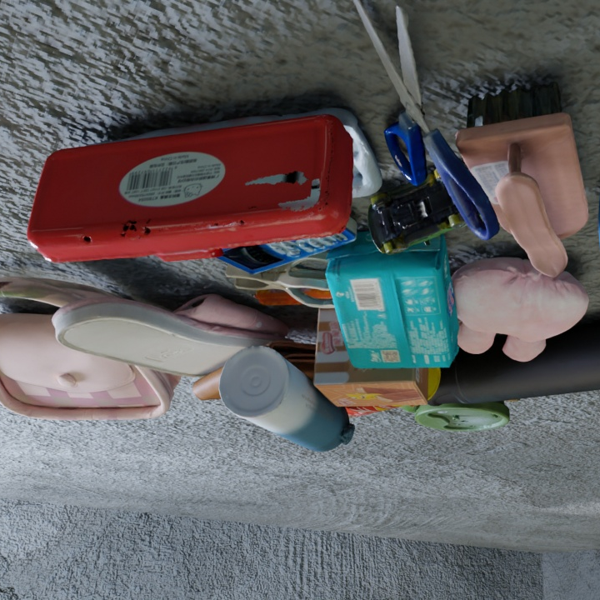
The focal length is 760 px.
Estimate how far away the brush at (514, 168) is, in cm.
47.6
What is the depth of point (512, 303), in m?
0.650
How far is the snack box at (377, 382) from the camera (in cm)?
72.7
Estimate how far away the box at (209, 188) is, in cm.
48.6
